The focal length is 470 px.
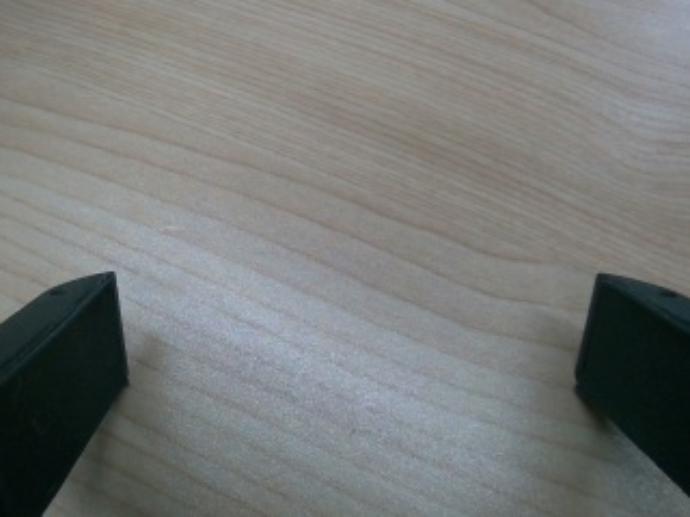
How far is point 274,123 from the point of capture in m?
0.13

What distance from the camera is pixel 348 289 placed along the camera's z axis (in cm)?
11.0

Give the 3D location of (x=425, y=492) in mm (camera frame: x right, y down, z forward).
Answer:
(16, 46, 92)

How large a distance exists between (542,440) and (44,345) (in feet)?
0.30

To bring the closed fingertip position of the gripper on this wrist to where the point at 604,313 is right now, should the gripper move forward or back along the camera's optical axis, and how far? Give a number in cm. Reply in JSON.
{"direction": "back", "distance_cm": 3.2}

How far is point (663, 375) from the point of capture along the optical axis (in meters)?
0.07

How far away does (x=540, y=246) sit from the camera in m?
0.12

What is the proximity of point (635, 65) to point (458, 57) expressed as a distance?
53 millimetres

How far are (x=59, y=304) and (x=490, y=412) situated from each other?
0.09 m

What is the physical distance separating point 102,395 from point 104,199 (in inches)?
2.35

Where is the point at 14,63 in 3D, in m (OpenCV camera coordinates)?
(-0.100, -0.059, 0.132)

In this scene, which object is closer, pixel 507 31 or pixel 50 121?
pixel 50 121

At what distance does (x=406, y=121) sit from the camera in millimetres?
132

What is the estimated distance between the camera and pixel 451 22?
0.15 meters

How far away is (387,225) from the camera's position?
0.386ft

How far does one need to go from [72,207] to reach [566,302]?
12.2cm

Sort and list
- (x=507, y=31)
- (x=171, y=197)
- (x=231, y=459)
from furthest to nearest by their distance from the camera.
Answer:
(x=507, y=31) → (x=171, y=197) → (x=231, y=459)

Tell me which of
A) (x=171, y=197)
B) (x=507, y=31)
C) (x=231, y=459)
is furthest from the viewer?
(x=507, y=31)

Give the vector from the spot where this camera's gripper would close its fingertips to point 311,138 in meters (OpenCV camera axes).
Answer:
(-0.009, -0.039, 0.015)

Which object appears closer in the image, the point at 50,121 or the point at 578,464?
the point at 578,464

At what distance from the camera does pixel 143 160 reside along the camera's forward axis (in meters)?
0.12

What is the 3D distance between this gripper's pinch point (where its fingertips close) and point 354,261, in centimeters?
0.6

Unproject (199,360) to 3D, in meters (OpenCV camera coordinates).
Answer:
(-0.032, 0.022, 0.100)

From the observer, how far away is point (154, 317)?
10.4 centimetres

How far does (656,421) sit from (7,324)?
96 millimetres

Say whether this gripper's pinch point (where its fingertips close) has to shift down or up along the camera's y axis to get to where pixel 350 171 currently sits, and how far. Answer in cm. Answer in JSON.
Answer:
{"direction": "up", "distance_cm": 2.9}

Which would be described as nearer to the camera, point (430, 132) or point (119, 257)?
point (119, 257)
